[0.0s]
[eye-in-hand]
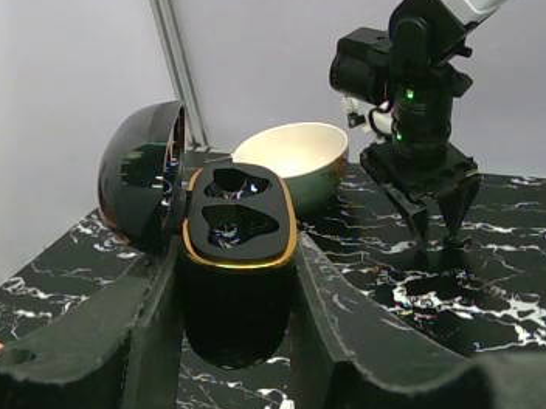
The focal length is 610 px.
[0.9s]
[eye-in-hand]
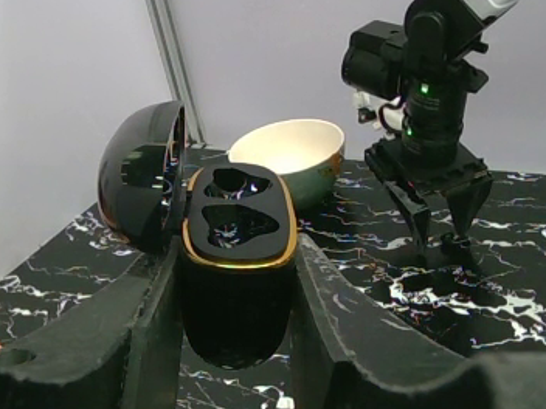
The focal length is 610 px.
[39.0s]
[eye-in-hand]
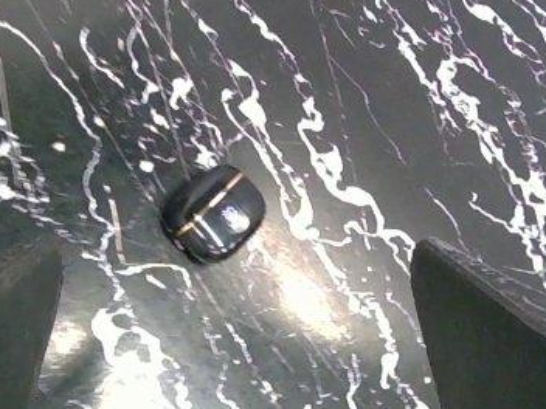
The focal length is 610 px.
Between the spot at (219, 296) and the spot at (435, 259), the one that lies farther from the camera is the spot at (219, 296).
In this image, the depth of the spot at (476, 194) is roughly 447 mm.
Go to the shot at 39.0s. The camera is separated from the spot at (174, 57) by 363 mm.
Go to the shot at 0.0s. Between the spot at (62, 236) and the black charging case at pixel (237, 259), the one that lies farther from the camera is the spot at (62, 236).
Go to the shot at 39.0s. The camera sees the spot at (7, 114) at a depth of 310 mm.
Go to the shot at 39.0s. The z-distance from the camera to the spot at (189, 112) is 358 mm.
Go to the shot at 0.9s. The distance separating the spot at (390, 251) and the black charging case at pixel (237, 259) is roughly 597 mm.
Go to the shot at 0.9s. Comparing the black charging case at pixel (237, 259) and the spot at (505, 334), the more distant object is the spot at (505, 334).
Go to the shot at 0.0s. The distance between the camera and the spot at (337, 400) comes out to 69 mm.
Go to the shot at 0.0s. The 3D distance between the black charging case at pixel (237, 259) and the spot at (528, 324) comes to 529 mm.
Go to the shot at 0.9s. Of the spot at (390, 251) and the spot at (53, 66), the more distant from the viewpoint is the spot at (53, 66).
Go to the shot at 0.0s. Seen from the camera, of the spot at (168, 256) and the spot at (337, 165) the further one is the spot at (337, 165).
